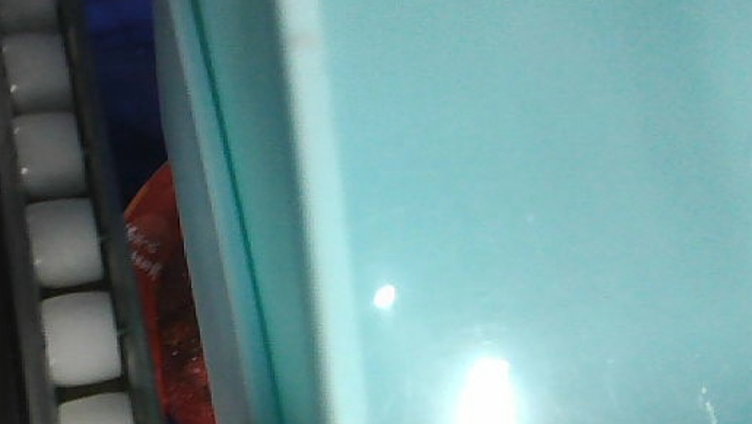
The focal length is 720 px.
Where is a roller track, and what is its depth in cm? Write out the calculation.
Pixel: (79, 337)
Endpoints: (13, 283), (128, 261)
Span in the image = √((128 - 13)² + (283 - 261)²) = 117 px
Physical span ≈ 4.0 cm
Depth = focal length × physical span / span in the image = 720 × 4.0 / 117 = 24.6 cm
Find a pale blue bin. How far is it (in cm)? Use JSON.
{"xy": [545, 277], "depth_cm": 18.8}
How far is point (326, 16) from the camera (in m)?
0.17
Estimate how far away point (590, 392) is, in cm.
19.3
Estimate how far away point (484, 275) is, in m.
0.18
